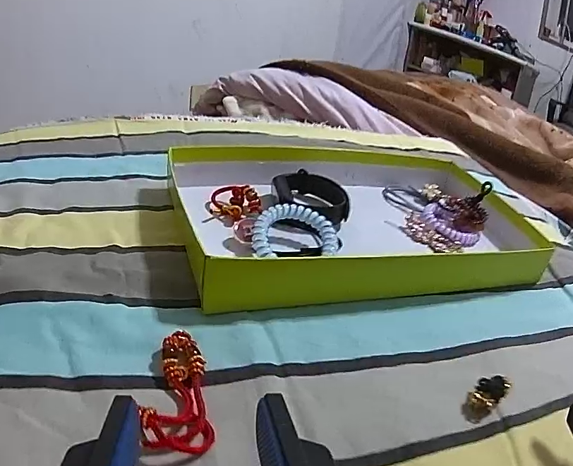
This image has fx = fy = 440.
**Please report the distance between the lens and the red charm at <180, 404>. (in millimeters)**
The red charm at <180, 404> sits about 163 millimeters away.

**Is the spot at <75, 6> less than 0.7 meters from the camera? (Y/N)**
N

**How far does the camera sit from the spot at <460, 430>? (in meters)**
Somewhere near 0.180 meters.

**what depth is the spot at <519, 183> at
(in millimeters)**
The depth is 697 millimeters.

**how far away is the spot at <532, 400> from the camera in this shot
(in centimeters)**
The spot at <532, 400> sits about 20.3 centimeters away.

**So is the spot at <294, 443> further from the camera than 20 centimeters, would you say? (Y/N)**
N

